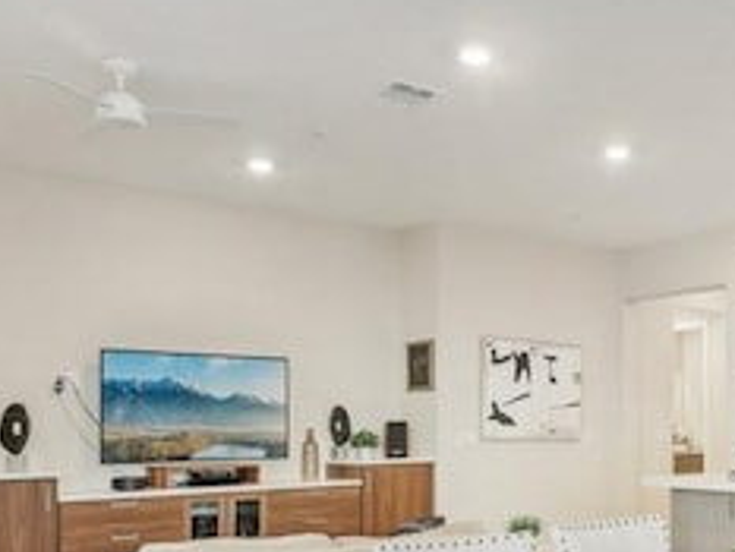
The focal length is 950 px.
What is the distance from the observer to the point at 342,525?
23.7 feet

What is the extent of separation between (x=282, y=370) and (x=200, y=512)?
137 cm

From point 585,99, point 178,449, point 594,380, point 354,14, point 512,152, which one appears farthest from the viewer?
point 594,380

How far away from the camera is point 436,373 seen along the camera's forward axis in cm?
771

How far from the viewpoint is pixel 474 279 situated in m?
8.00

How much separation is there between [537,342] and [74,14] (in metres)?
4.93

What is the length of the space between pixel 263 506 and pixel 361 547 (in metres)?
3.11

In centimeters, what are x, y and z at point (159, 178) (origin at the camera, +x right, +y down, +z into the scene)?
(-133, -61, 697)

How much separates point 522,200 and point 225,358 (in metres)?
2.49

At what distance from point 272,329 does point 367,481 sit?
1.39 metres

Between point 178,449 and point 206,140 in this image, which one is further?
point 178,449

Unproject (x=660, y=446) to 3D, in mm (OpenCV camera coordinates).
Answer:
(2831, 1628, 8793)

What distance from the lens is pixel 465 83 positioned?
4805mm

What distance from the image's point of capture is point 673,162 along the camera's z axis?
5945 millimetres

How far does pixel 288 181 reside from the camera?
6883 millimetres

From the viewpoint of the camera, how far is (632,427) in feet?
28.2

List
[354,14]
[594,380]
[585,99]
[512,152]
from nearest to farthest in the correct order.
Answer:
[354,14] → [585,99] → [512,152] → [594,380]

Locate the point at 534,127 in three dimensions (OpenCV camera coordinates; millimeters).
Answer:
(946, -810, 5393)

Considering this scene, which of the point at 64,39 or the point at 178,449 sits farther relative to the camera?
the point at 178,449

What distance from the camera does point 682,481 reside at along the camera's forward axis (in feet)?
17.4

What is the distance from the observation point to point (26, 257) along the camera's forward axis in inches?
271

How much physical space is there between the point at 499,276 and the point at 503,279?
42 millimetres

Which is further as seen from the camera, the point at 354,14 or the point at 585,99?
the point at 585,99
